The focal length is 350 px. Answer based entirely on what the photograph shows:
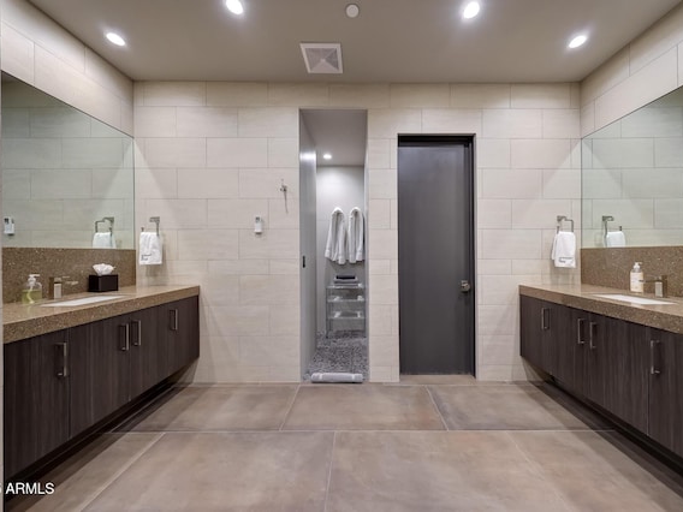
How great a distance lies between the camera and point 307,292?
11.8 ft

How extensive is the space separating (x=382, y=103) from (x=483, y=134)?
0.96 metres

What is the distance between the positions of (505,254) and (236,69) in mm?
2838

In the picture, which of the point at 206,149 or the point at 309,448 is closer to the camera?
the point at 309,448

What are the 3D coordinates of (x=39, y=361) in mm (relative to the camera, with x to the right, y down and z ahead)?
(-1346, 470, 1587)

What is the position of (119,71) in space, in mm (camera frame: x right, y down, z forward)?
(-1871, -1560, 2989)

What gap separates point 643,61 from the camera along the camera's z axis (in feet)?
7.86

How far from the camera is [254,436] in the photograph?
7.13 ft

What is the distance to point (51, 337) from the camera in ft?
5.43

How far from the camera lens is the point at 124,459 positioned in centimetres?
197

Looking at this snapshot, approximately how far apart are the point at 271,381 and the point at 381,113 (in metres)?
2.61

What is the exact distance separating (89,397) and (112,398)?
193 mm

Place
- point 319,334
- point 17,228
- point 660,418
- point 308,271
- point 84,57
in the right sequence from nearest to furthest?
point 660,418
point 17,228
point 84,57
point 308,271
point 319,334

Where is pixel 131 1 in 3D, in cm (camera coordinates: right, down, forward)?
(-129, -156, 217)

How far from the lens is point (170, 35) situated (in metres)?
2.48

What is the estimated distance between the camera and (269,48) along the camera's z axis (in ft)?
8.60

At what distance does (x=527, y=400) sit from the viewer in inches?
104

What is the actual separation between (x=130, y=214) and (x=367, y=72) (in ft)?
7.89

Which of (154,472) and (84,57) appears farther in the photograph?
(84,57)

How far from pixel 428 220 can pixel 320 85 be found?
1.58 meters

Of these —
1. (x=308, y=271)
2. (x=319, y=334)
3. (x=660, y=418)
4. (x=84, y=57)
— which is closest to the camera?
(x=660, y=418)

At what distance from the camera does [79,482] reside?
178 cm

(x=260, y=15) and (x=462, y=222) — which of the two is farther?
(x=462, y=222)
